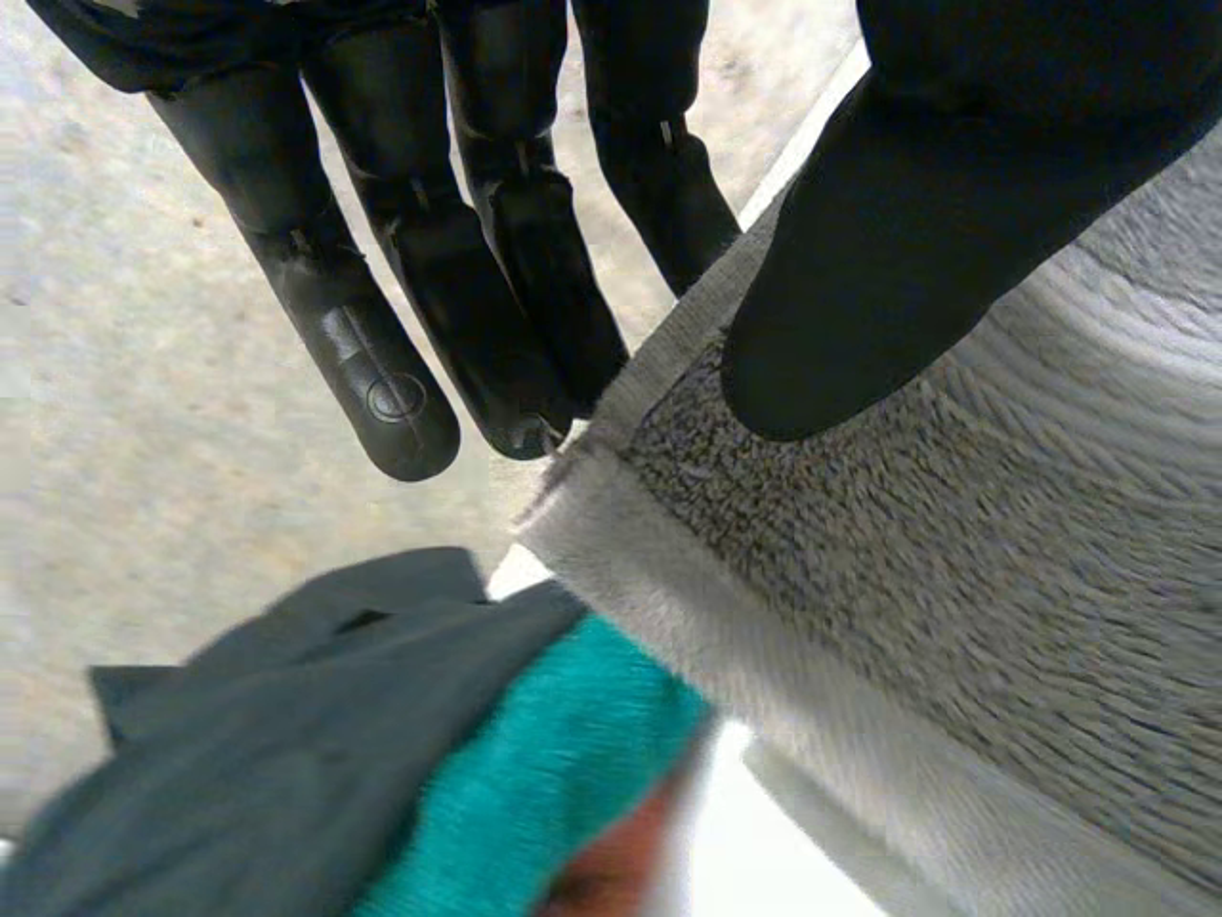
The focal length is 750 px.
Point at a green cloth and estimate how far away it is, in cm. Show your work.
Location: (596, 721)
Edge pixels: (460, 748), (577, 850)
Size in the image = √((577 − 460)² + (850 − 748)²) = 155 px
Real size ≈ 4.0 cm
Distance = focal length × real size ÷ size in the image = 750 × 4.0 ÷ 155 = 19.4 cm
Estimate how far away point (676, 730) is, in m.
0.23
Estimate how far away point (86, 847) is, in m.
0.20
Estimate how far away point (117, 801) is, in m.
0.21
